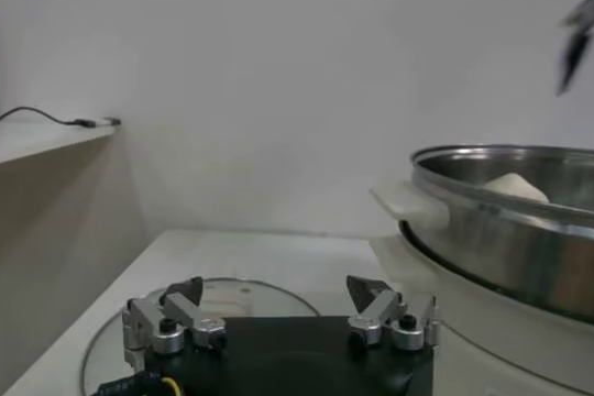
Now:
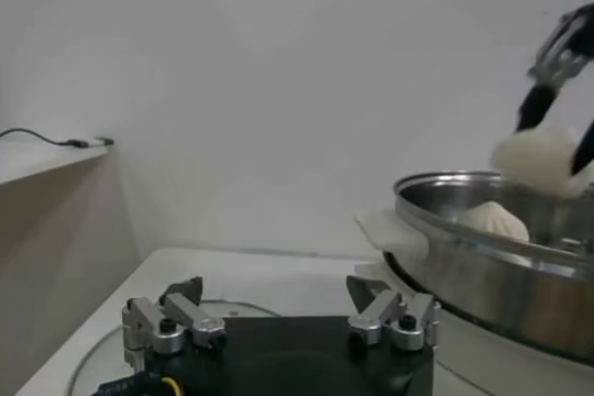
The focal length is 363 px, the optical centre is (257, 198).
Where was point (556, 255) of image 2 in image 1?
[586, 217]
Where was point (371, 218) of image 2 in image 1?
[387, 188]
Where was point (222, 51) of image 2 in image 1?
[230, 25]
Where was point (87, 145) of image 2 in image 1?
[94, 125]
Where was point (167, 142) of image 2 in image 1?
[175, 121]
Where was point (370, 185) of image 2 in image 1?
[381, 162]
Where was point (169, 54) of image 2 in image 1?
[176, 29]
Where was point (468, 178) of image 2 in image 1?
[487, 151]
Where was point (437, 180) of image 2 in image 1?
[455, 154]
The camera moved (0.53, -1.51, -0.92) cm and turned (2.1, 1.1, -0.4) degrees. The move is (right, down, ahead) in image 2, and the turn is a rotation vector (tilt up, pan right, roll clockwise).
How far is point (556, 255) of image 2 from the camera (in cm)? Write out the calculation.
Same point in image 1: (586, 217)
Lens distortion: small
Without the rotation = (586, 217) rotated by (-2.1, -1.1, 0.4) degrees = (574, 232)
Shift in y = 232 - 255 = -23 px
Pixels from centre = 232 - 198 = 34 px
Depth = (focal length * move down - pixels from centre * move ahead) / shift = (363 * (-1.51) - 34 * (-0.92)) / (-23) = (-548.13 - (-31.28)) / (-23) = -516.85 / (-23) = 22.5 cm
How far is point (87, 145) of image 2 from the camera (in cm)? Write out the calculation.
Same point in image 1: (94, 125)
Lens distortion: small
Without the rotation = (94, 125) rotated by (-2.1, -1.1, 0.4) degrees = (87, 137)
Shift in y = 137 - 145 = -8 px, too small to triangulate
Depth ≈ 65.5 cm
